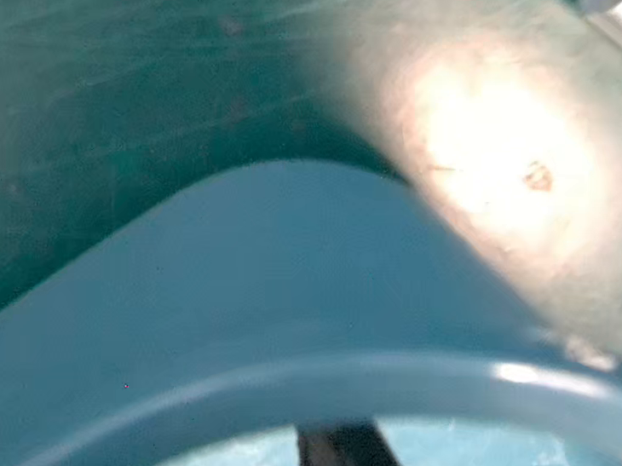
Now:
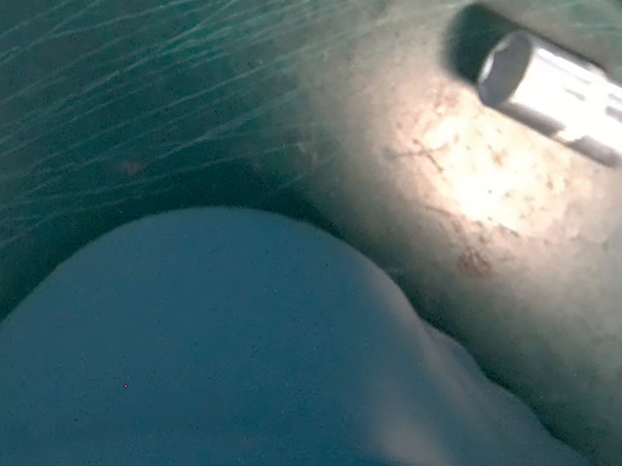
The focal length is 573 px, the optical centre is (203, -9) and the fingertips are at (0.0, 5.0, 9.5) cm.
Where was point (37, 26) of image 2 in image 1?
out of view
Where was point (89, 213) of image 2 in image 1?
[180, 66]
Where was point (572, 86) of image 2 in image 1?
out of view
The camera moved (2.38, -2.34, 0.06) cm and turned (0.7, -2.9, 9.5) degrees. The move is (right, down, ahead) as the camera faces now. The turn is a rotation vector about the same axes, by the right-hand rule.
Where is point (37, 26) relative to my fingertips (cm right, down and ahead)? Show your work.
Same point in image 1: out of view, so can't triangulate
Depth ≈ 9.7 cm
Right of the camera = (x - centre x) · depth / focal length = (37 - 203) · 9.7 / 573 = -2.8 cm
Down from the camera = (y - centre y) · depth / focal length = (26 - (-9)) · 9.7 / 573 = 0.6 cm
Offset = (right, down, depth) - fingertips = (-2.8, 0.6, 9.7) - (0.0, 5.0, 9.5) = (-2.8, -4.4, 0.2) cm
Would the fingertips close on that exact spot? no
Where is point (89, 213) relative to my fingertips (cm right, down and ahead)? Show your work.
Same point in image 1: (180, 66)
Lens distortion: small
Corrected for the turn = (180, 66) rotated by (-0.7, 2.9, -9.5) degrees = (222, 73)
Shift in y = 73 - 213 = -140 px
Pixels from centre = 73 - (-9) = 82 px
Depth = (focal length · move down - pixels from centre · move ahead) / shift = (573 · (-2.34) - 82 · 0.06) / (-140) = (-1340.82 - 4.92) / (-140) = -1345.74 / (-140) = 9.6 cm
Right of the camera ≈ -1.9 cm
Down from the camera ≈ 3.5 cm
Offset = (right, down, depth) - fingertips = (-1.9, 3.5, 9.6) - (0.0, 5.0, 9.5) = (-1.9, -1.5, 0.1) cm
Would the fingertips close on that exact spot? maybe
